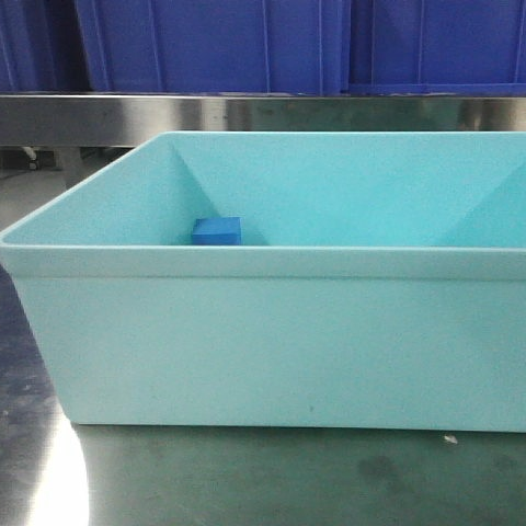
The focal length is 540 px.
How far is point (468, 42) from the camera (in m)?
0.761
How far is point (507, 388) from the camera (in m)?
0.250
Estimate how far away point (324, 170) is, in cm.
44.6
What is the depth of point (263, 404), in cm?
25.8
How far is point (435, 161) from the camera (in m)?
0.438
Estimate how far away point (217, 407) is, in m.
0.260
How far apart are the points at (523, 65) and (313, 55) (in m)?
0.312
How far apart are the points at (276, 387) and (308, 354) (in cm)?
2.4
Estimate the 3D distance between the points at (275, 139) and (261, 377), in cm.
24.3
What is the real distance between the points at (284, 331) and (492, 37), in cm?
66.6
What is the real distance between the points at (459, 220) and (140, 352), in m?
0.293
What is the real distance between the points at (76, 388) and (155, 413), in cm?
3.9
